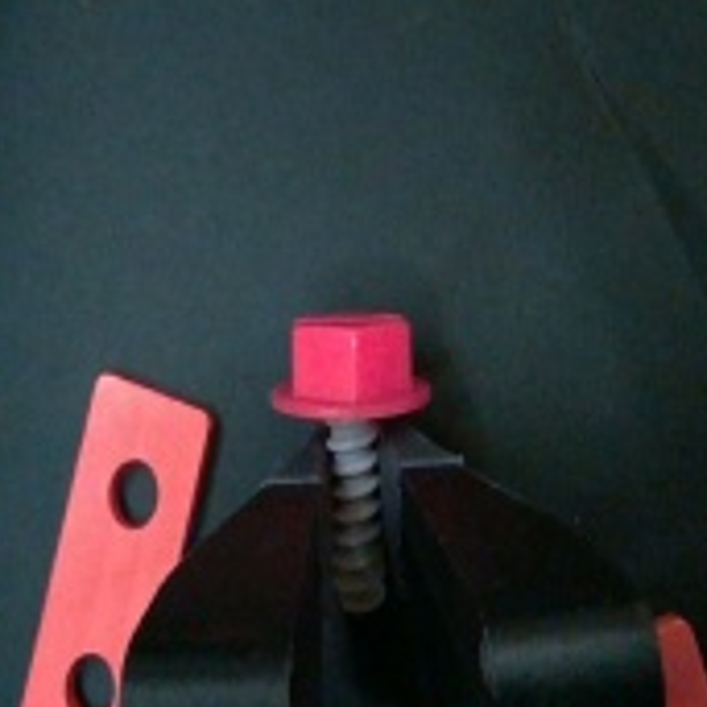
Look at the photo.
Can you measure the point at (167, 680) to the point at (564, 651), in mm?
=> ~43 millimetres
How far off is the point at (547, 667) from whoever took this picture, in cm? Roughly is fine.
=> ~7 centimetres
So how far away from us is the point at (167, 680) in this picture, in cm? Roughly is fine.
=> ~7 centimetres
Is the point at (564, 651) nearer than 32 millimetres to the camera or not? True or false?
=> false
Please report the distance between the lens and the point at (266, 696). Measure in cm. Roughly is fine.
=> ~7 centimetres
